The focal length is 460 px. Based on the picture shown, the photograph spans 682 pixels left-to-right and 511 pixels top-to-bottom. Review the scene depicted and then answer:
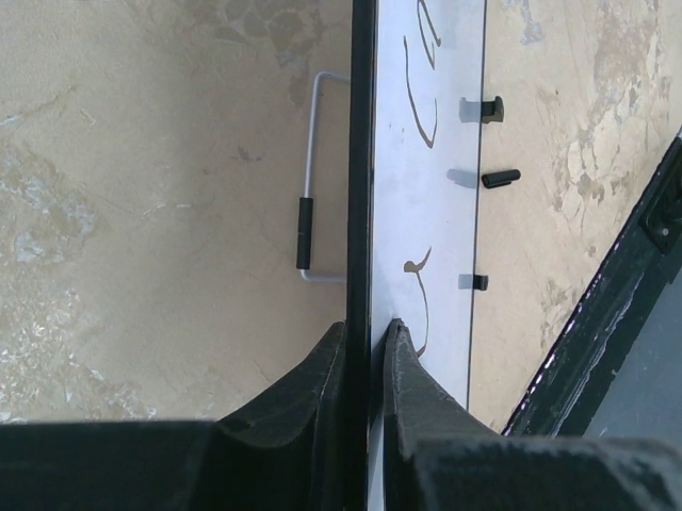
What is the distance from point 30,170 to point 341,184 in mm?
193

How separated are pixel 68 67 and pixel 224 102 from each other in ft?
0.284

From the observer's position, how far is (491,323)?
439 mm

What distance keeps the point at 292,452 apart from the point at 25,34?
31.5 centimetres

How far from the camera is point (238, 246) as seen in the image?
0.331 metres

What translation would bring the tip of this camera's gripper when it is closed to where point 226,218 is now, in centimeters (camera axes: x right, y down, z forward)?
(-8.7, -5.1, 17.8)

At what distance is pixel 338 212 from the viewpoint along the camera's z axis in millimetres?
358

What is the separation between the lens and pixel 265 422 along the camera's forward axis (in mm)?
75

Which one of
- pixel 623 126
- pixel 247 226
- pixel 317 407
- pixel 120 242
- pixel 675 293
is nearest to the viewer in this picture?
pixel 317 407

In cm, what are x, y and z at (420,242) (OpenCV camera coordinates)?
(3.0, -0.5, 17.0)

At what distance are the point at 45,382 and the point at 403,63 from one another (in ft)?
0.935

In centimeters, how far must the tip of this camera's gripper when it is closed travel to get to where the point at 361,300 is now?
3.4

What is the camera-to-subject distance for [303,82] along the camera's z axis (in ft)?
1.105

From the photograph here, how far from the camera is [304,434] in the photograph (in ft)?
0.219

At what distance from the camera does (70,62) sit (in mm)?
282

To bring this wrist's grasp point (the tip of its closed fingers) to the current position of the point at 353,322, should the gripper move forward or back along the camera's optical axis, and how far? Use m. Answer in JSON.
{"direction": "back", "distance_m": 0.030}

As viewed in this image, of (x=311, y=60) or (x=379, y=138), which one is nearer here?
(x=379, y=138)

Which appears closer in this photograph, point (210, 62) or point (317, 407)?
point (317, 407)

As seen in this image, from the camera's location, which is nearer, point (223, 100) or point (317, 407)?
point (317, 407)

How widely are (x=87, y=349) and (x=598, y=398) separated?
1.710 feet

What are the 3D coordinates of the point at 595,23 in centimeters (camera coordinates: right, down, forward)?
(26.7, -24.4, 45.2)

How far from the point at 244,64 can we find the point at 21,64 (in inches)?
4.82

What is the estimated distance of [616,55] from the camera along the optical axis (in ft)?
1.545

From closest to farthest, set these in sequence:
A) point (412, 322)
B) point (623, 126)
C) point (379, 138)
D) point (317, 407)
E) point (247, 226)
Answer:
1. point (317, 407)
2. point (379, 138)
3. point (412, 322)
4. point (247, 226)
5. point (623, 126)

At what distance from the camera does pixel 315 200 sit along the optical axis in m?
0.350

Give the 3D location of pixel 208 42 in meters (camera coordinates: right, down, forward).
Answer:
(-0.085, -0.139, 0.310)

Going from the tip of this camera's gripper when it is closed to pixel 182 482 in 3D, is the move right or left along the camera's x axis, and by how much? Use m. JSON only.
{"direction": "left", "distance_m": 0.020}
